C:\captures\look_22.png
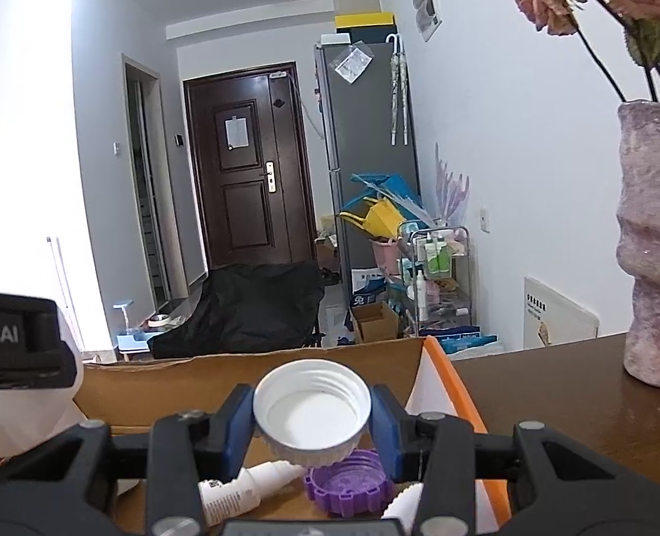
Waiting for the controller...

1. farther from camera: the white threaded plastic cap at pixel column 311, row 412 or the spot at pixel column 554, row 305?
spot at pixel column 554, row 305
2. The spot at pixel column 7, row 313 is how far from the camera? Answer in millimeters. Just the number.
86
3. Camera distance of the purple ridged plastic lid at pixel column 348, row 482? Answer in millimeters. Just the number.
239
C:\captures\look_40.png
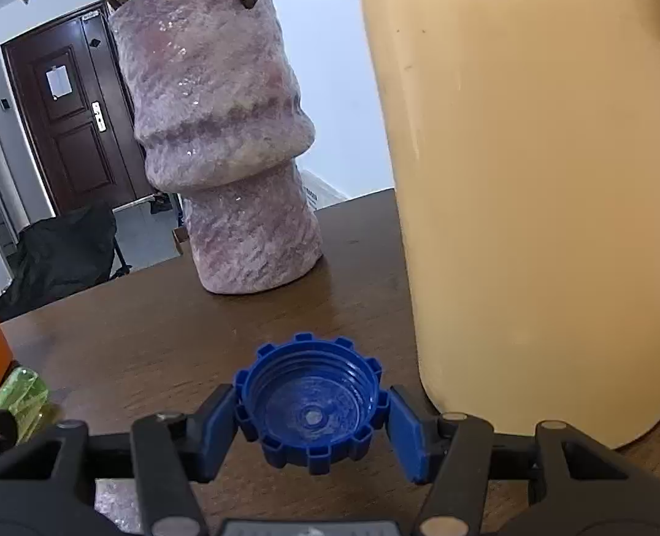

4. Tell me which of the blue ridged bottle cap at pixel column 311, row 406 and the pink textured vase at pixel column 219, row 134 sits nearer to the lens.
blue ridged bottle cap
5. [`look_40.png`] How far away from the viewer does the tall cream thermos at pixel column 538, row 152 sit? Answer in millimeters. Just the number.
114
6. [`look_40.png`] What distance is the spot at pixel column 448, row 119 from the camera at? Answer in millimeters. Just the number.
130
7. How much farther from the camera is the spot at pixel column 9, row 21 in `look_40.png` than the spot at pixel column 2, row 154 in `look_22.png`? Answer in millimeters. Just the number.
884
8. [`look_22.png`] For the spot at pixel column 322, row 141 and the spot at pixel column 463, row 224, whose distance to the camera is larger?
spot at pixel column 322, row 141
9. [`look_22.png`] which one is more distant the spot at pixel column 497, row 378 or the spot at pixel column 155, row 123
spot at pixel column 155, row 123
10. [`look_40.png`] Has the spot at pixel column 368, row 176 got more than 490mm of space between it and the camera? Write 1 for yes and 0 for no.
1
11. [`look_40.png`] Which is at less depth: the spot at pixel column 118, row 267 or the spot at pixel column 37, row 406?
spot at pixel column 37, row 406
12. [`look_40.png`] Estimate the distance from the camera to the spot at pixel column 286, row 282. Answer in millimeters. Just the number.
345
